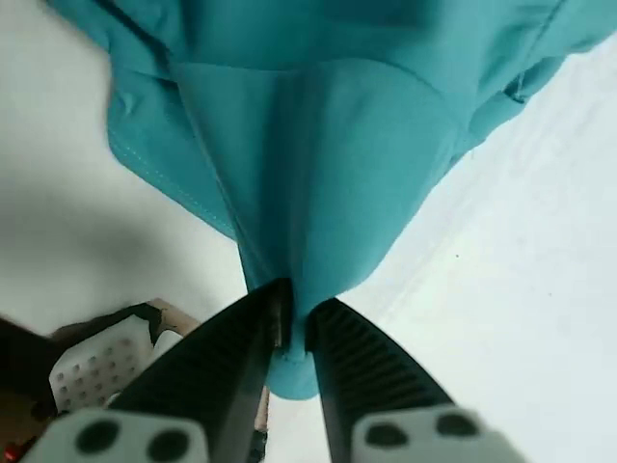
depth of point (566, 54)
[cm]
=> 17.8 cm
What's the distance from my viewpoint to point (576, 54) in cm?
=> 18.4 cm
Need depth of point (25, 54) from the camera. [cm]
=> 18.4 cm
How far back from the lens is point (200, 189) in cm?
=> 19.8 cm
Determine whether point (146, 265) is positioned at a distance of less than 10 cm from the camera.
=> No
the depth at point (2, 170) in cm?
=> 20.2 cm
